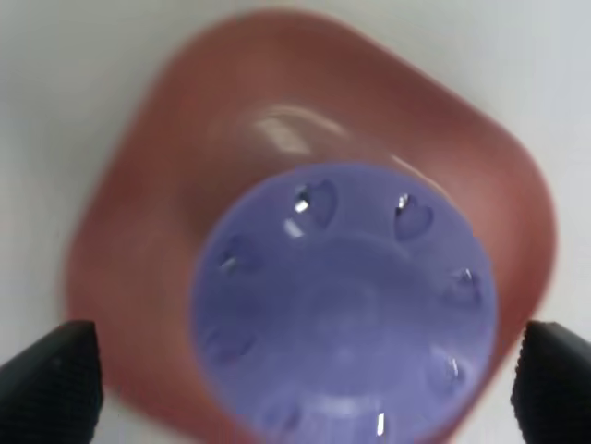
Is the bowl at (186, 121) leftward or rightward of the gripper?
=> Left, as far as I can tell.
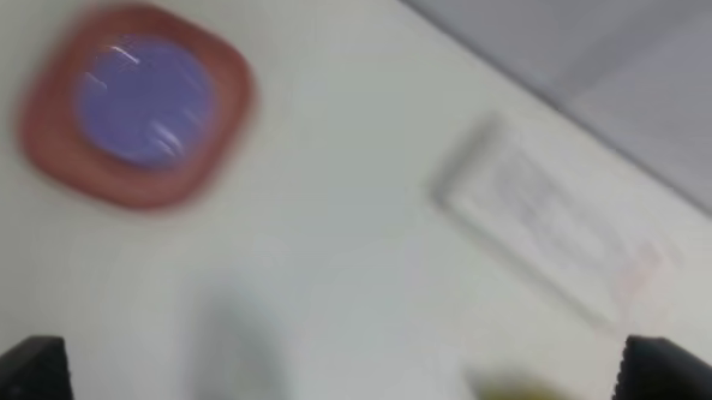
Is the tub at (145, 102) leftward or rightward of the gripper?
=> Left, as far as I can tell.
